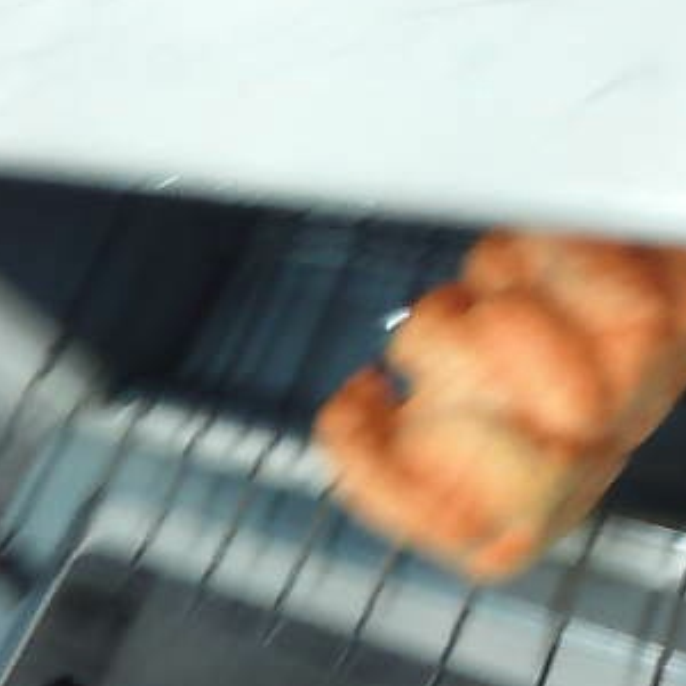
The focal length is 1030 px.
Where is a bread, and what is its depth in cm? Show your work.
Pixel: (549, 360)
Endpoints: (439, 288), (625, 457)
Size in the image = sqrt((625 - 439)^2 + (457 - 288)^2) = 251 px
Physical size: about 5.4 cm
Distance = focal length * physical size / size in the image = 1030 * 5.4 / 251 = 22.2 cm
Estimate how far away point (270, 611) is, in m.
0.341
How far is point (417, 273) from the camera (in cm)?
36.5
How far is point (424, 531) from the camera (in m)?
0.217
